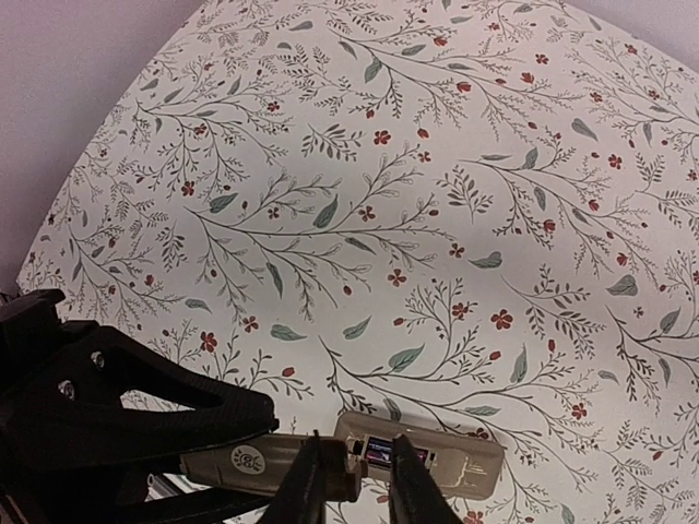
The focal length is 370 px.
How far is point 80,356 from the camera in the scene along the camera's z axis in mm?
102

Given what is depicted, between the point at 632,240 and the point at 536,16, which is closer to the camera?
the point at 632,240

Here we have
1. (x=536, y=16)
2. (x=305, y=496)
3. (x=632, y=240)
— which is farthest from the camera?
(x=536, y=16)

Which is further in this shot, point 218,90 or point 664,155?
point 218,90

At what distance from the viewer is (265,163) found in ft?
1.163

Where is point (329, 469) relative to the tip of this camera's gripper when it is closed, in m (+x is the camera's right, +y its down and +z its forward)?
(-0.007, 0.007, 0.000)

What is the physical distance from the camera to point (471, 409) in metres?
0.265

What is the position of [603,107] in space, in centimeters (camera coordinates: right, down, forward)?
(26.8, -16.1, 31.0)

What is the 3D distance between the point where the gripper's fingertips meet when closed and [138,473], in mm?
69

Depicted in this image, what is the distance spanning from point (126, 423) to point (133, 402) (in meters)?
0.297

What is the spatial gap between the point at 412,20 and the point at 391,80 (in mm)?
106

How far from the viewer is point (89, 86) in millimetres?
424

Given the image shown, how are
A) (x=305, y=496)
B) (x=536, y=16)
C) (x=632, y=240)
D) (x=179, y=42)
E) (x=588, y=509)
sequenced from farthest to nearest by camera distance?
(x=179, y=42) → (x=536, y=16) → (x=632, y=240) → (x=588, y=509) → (x=305, y=496)

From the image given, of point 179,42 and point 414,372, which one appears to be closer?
point 414,372

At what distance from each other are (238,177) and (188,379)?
0.922 ft

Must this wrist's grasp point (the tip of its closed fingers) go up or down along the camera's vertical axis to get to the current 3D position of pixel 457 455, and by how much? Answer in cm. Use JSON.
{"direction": "down", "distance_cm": 9.1}

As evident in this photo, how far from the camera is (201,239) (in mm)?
345

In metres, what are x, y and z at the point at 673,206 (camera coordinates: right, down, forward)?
(0.320, -0.052, 0.271)

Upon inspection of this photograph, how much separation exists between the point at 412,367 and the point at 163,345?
234 mm

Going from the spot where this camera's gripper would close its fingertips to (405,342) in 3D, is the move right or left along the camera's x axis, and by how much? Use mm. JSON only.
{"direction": "right", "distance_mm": 42}

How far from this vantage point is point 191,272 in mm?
338

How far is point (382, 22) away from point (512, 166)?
239 millimetres

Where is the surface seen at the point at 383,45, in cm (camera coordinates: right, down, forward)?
(3.7, -24.2, 37.3)

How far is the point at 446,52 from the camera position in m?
0.357

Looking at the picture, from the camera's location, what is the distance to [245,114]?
378mm

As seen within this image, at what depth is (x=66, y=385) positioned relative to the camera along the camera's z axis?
0.091m

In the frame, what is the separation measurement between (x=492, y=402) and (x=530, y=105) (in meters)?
0.283
